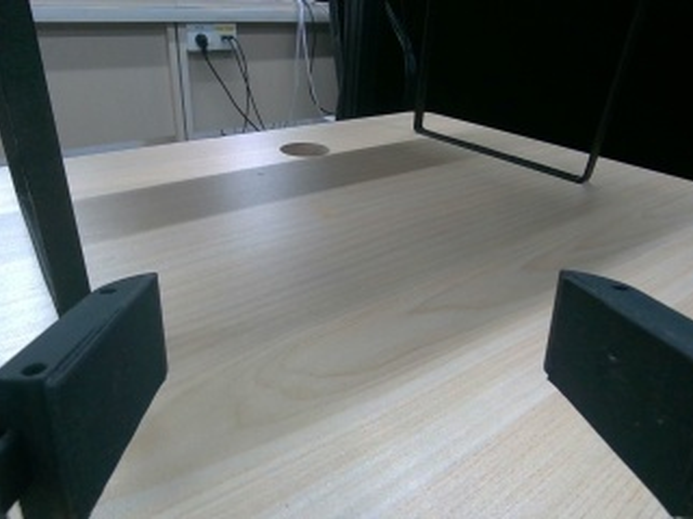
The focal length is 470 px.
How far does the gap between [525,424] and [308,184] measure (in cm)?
21.4

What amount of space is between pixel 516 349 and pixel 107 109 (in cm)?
135.2

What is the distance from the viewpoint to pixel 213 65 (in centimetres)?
134.0

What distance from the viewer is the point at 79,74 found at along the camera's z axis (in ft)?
3.803

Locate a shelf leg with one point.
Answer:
[31,152]

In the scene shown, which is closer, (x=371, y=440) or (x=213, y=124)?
(x=371, y=440)

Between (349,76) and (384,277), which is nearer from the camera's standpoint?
(384,277)

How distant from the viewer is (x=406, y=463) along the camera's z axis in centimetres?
12.8

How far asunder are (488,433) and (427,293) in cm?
7.7

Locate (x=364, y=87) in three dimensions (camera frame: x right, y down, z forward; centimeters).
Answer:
(5.3, -50.6, 138.8)

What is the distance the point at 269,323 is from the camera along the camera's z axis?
0.179 metres

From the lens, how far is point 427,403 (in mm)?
149

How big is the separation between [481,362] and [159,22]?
53.07 inches

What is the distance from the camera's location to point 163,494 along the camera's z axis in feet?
0.373

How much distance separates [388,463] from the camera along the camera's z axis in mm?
128

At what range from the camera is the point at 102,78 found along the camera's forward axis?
119.6 centimetres

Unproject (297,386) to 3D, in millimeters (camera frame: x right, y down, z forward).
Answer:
(-16, 41, 150)

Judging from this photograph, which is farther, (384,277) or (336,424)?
(384,277)
